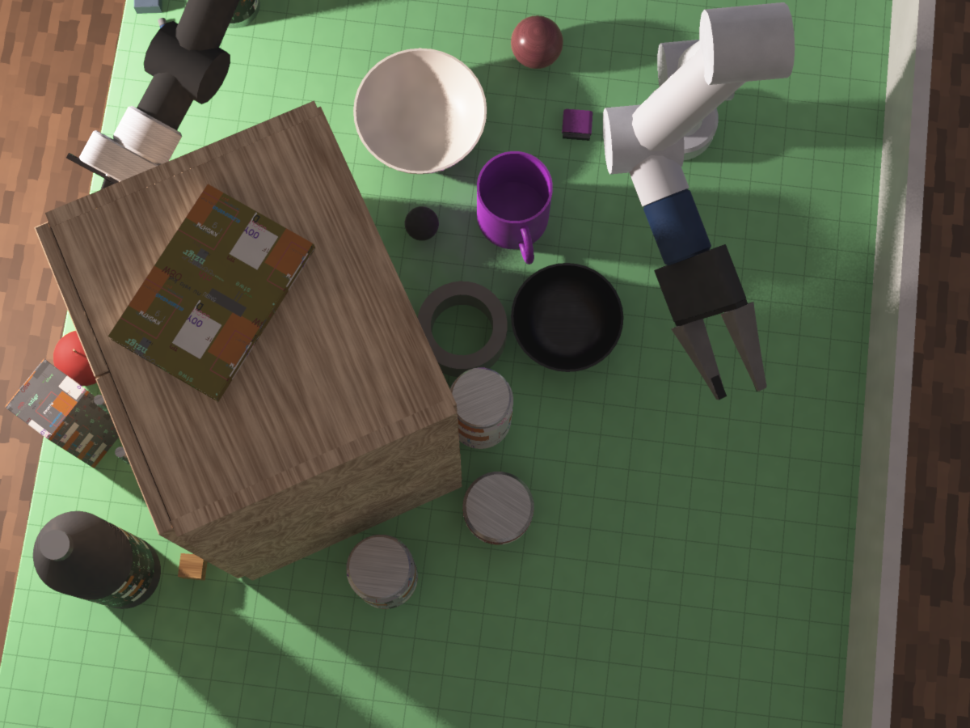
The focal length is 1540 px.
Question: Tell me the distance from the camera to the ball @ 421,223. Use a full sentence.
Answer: The ball @ 421,223 lies at roughly 1.90 meters from the camera.

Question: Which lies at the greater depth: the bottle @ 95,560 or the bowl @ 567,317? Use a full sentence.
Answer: Of the bottle @ 95,560 and the bowl @ 567,317, the more remote from the camera is the bowl.

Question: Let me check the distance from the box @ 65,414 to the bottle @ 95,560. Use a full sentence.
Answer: The real-world distance between the box @ 65,414 and the bottle @ 95,560 is approximately 0.18 meters.

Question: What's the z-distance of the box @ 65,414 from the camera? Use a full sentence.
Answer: The estimated depth of the box @ 65,414 from the camera is 1.68 meters.

